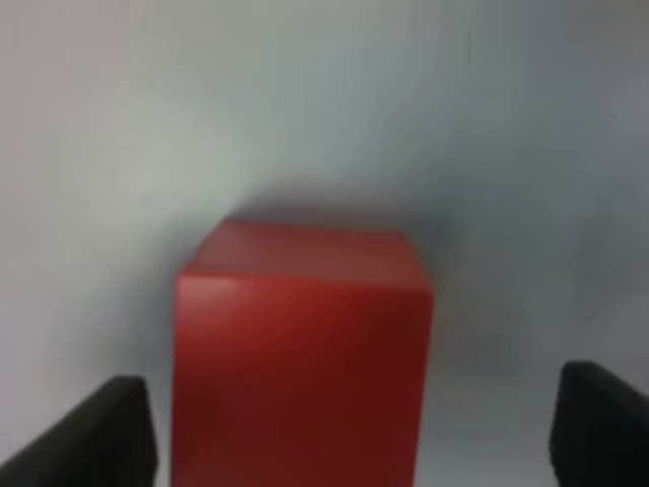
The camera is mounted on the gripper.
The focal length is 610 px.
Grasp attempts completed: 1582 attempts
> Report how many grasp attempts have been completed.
1582 grasp attempts have been completed.
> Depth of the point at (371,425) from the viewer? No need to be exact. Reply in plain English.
The camera is 10 cm from the point at (371,425).
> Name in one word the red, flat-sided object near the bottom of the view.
Block
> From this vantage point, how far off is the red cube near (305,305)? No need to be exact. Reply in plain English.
Approximately 10 cm.
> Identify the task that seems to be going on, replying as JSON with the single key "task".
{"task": "picking up or placing a red block"}
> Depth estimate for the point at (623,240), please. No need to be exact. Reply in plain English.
About 13 cm from the camera.
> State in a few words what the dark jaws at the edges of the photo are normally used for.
Gripping and holding objects
